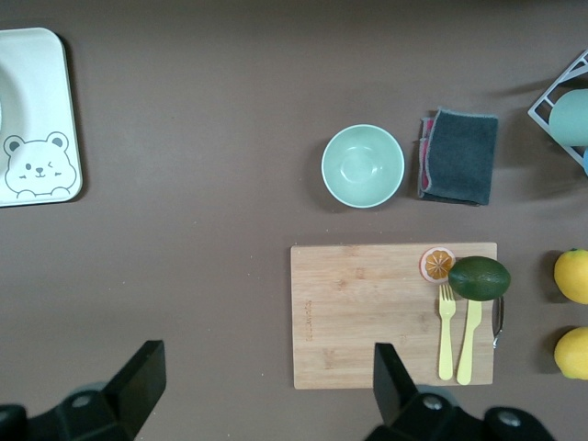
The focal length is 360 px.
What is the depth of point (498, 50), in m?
0.55
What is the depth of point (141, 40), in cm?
55.3
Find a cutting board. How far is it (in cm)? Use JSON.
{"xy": [360, 296], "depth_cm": 57.0}
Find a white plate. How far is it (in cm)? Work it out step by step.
Pixel: (39, 156)
Edges: (40, 28), (40, 202)
Size in pixels = 202 − 28 = 174 px
Actual size ≈ 26.9 cm
Distance from the camera = focal length × actual size / size in pixels = 360 × 26.9 / 174 = 55.7 cm
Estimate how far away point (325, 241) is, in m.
0.58
